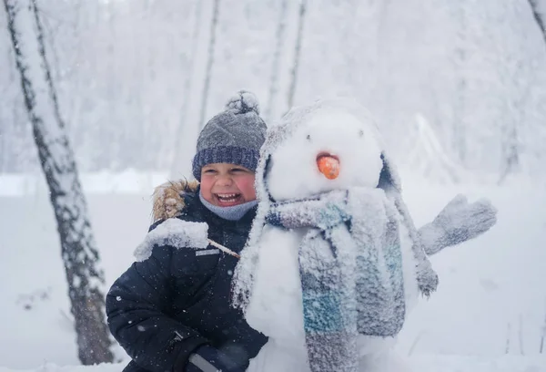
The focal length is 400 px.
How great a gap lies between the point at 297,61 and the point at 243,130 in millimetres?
4807

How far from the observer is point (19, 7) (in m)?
3.88

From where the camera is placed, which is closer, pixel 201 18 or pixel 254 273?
pixel 254 273

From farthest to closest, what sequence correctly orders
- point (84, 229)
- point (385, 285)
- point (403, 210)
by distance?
point (84, 229)
point (403, 210)
point (385, 285)

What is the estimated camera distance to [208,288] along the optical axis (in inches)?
63.8

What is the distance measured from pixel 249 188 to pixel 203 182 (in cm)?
23

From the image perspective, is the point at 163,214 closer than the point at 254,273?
No

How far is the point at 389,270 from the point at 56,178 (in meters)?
3.84

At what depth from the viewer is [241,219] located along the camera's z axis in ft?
5.71

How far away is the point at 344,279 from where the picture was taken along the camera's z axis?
1074 millimetres

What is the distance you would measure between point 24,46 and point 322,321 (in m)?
4.18

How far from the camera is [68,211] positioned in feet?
13.4

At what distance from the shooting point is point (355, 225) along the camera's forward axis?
1.12 m

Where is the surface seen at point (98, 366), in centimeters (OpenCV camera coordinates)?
(-125, 129, 288)

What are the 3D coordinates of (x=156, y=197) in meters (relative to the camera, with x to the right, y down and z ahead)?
(-0.56, 0.05, 1.93)

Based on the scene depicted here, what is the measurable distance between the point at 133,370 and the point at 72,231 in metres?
2.88

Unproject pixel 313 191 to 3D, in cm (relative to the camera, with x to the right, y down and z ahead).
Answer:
(12, 2, 121)

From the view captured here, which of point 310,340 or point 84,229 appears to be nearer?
point 310,340

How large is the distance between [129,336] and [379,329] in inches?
35.7

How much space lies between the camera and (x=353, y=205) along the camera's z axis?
1.13 metres

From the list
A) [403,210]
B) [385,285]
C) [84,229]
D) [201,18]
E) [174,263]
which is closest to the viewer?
[385,285]

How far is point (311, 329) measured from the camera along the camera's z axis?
42.7 inches

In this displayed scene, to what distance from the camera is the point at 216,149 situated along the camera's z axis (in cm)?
180
